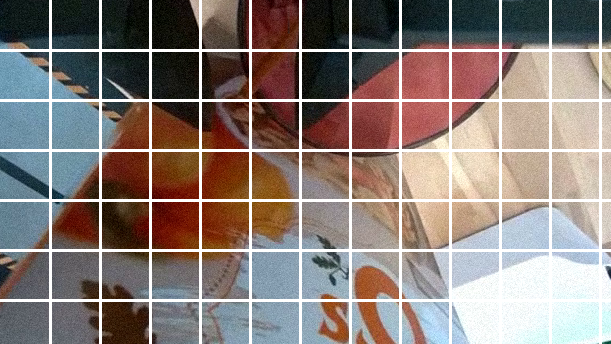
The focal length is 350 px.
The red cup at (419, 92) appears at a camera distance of 13.0cm.
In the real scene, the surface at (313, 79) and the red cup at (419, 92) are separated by 7.0cm, point to point.
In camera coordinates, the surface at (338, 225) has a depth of 13.2cm.
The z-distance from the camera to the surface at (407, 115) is 13.2cm.
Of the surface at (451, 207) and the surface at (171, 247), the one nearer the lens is the surface at (171, 247).
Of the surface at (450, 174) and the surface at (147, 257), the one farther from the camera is the surface at (450, 174).
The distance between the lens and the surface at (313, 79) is 7.3cm.
